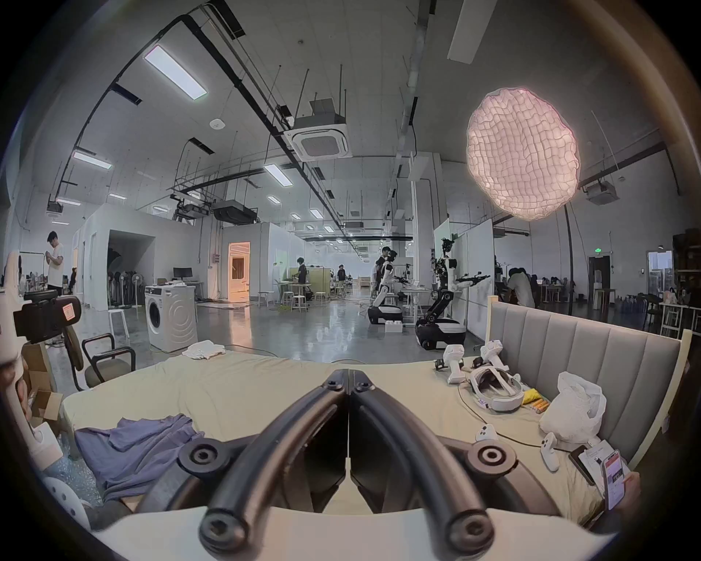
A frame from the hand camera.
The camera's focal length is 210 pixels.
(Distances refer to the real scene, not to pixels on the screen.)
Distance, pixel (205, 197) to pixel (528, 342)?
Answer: 8.91 m
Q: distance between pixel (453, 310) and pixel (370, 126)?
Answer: 5.21 m
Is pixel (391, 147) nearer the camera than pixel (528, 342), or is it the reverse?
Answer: Pixel (528, 342)
